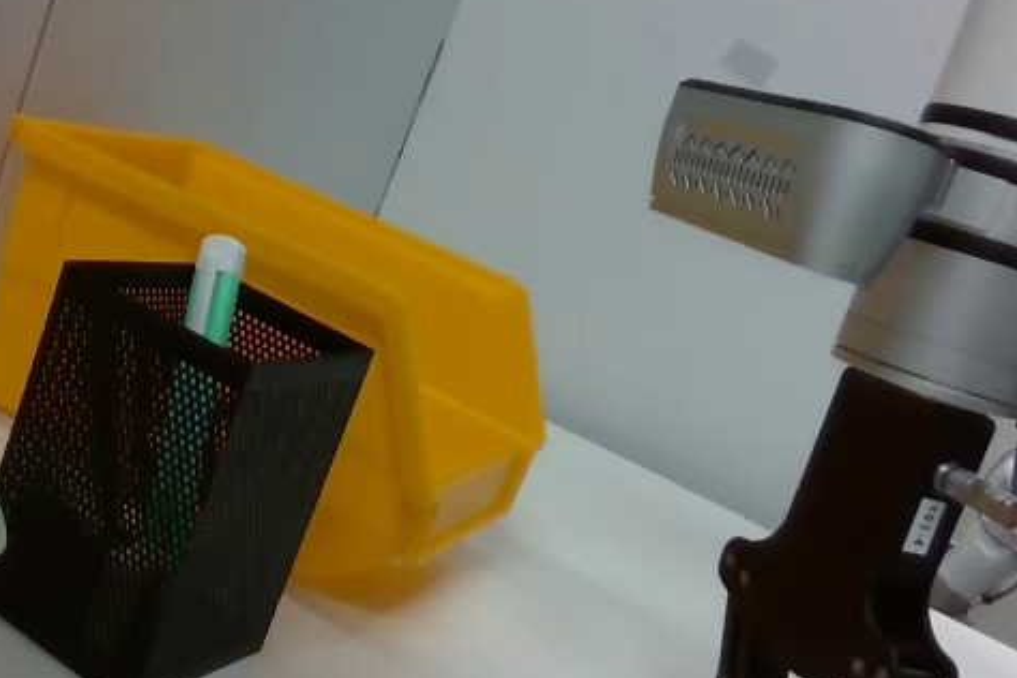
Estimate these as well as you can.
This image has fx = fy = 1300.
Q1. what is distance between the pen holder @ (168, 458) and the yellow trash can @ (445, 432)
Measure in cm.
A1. My estimate is 23.4 cm.

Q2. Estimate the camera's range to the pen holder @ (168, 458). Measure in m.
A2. Approximately 0.363 m.

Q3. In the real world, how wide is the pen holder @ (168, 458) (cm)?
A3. 9.7 cm wide.

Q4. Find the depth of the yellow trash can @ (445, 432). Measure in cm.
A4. Its depth is about 57.5 cm.

